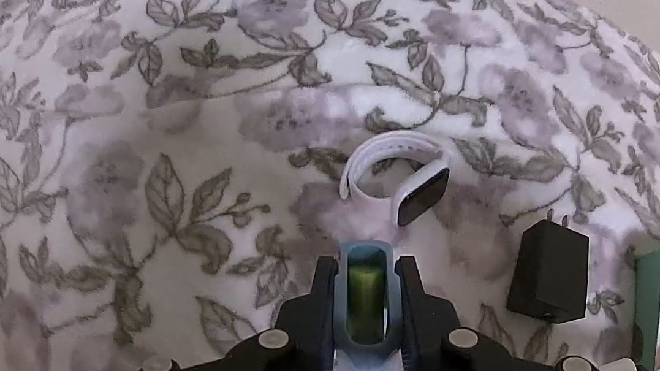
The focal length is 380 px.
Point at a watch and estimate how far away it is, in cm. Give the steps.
Location: (423, 189)
Edge pixels: (349, 158), (444, 191)
Apparent size = √((444 - 349)² + (191 - 158)²) = 101 px
Physical size ≈ 5.6 cm
Distance from the camera = focal length · physical size / apparent size = 380 · 5.6 / 101 = 21.1 cm
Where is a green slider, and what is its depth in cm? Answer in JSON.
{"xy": [364, 280], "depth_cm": 10.8}
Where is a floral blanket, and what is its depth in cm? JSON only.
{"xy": [110, 158], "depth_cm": 20.4}
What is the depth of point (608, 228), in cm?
22.3
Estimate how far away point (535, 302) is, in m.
0.173
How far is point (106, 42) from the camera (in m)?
0.247
